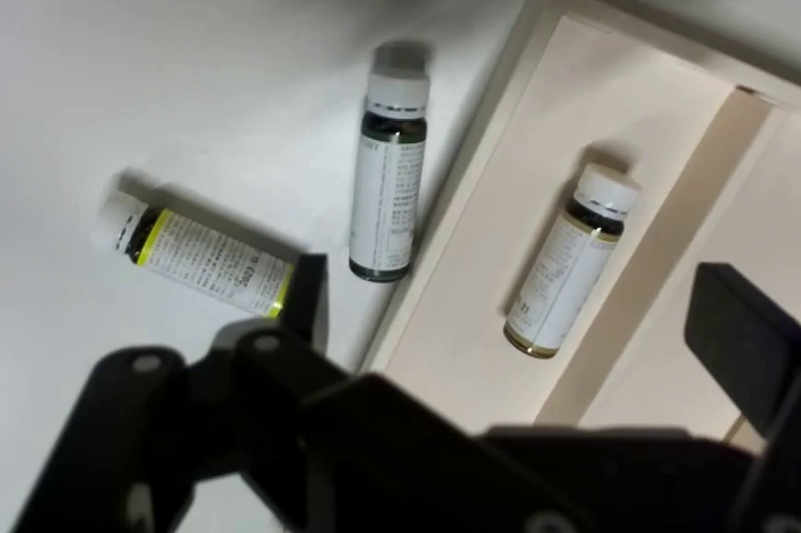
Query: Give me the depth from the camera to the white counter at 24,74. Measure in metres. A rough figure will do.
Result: The camera is 0.24 m from the white counter at 24,74.
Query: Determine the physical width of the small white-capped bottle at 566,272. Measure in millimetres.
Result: Roughly 24 mm.
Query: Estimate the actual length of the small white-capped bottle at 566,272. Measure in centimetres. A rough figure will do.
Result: Roughly 8 cm at its longest.
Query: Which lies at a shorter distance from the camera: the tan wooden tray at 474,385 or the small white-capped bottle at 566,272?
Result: That would be the small white-capped bottle.
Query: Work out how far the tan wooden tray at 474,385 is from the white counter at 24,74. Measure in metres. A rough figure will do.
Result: approx 0.22 m
